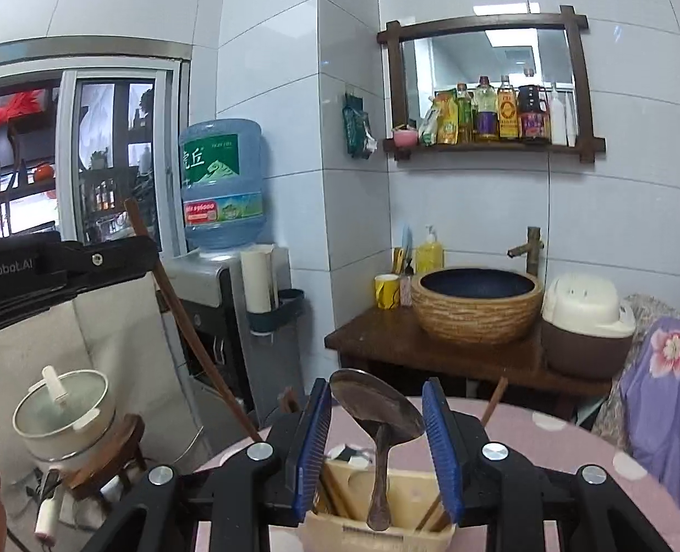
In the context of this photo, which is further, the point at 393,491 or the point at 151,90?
the point at 151,90

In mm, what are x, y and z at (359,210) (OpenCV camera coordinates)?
(63, -220, 1115)

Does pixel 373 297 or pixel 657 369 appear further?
pixel 373 297

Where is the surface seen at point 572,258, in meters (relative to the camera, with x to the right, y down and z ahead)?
(0.775, -0.075, 0.943)

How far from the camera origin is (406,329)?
999mm

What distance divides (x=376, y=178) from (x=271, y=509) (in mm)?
1207

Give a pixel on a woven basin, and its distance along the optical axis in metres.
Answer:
(478,304), 0.749 metres

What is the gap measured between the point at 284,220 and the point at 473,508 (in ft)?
3.46

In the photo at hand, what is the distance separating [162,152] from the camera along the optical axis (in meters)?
1.02

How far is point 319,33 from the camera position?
840 mm

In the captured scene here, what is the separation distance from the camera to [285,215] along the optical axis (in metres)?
1.05

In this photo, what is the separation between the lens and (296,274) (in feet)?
3.57

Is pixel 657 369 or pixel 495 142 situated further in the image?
pixel 495 142

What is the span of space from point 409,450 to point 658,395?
57.8 centimetres

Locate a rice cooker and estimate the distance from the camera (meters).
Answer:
(586, 326), 0.552 meters

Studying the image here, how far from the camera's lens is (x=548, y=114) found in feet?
2.63

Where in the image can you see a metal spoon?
(377, 420)

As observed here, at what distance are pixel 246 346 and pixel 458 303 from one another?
1.991 ft

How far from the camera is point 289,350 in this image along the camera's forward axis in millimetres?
1127

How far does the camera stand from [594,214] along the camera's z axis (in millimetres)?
867
